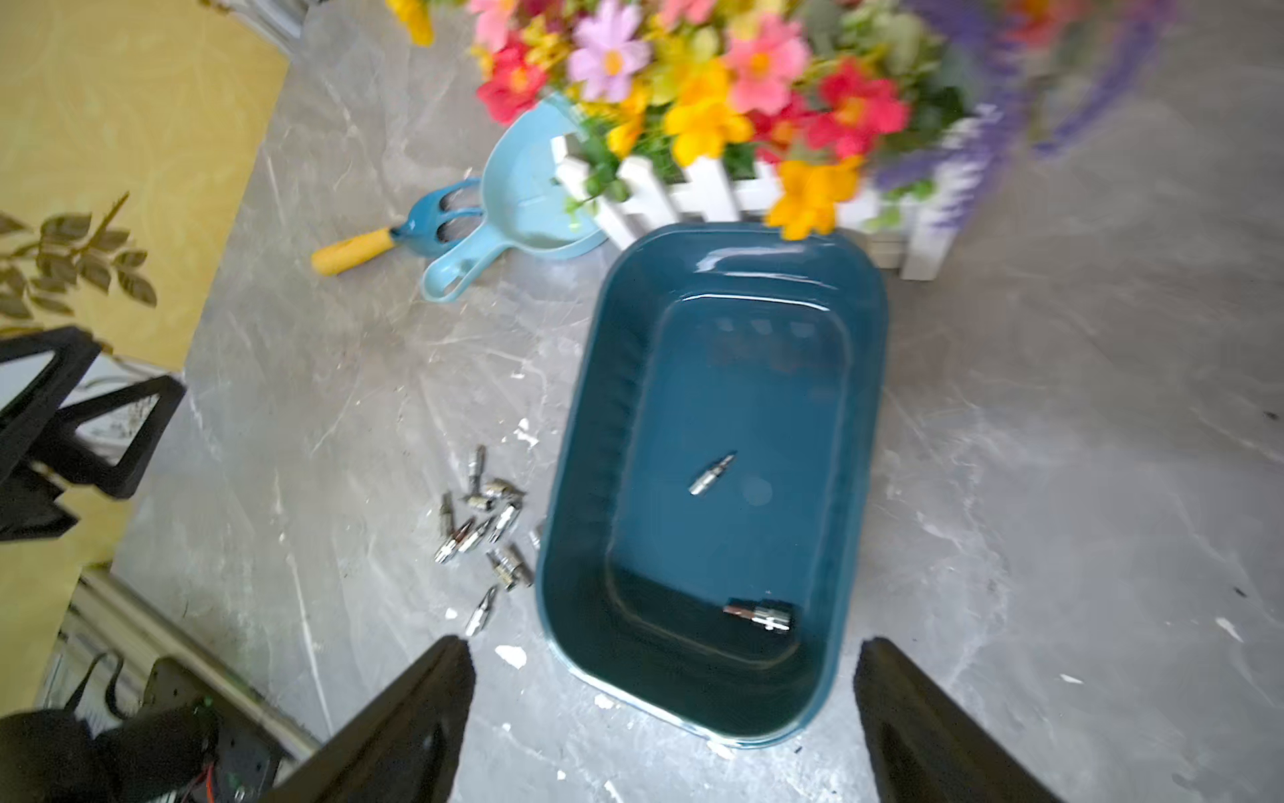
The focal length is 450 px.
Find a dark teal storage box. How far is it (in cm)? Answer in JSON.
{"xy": [577, 487], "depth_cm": 29.0}
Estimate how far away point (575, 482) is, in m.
0.287
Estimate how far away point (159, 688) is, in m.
0.440
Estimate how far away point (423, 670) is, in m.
0.083
